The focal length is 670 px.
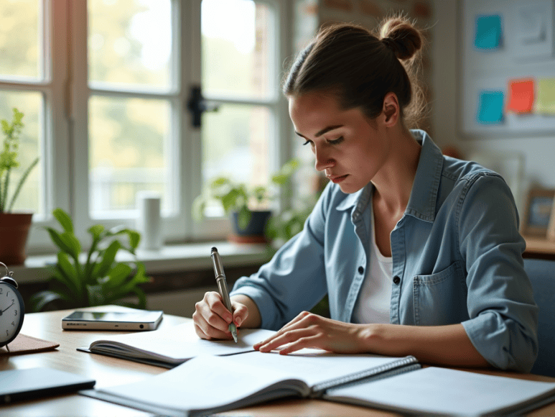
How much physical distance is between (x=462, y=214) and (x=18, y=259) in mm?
1577

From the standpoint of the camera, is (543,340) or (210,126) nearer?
(543,340)

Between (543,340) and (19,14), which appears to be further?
(19,14)

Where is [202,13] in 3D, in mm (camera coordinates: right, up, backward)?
(-332, 867, -2989)

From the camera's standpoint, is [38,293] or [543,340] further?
[38,293]

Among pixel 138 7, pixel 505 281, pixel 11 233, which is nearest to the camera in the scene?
pixel 505 281

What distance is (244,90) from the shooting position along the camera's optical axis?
10.6 ft

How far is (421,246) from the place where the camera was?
1.42 meters

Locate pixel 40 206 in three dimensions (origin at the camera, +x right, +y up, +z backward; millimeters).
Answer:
(-915, 7, -2605)

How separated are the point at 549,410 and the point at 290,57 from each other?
2.56m

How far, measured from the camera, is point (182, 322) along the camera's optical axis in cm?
157

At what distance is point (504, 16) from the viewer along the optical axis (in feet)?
10.5

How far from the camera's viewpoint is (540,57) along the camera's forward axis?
307 cm

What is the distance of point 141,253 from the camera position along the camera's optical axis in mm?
2653

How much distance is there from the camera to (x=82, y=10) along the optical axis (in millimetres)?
2619

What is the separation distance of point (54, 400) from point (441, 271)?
786mm

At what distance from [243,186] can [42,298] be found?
96 cm

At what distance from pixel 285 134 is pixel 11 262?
1501 mm

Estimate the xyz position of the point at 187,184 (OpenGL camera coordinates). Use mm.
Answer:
(-398, 107, -2979)

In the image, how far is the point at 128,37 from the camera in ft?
9.21

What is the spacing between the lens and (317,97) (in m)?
1.38

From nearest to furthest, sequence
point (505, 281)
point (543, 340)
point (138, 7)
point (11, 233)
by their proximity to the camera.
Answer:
point (505, 281) < point (543, 340) < point (11, 233) < point (138, 7)

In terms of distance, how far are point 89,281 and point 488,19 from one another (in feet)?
7.38
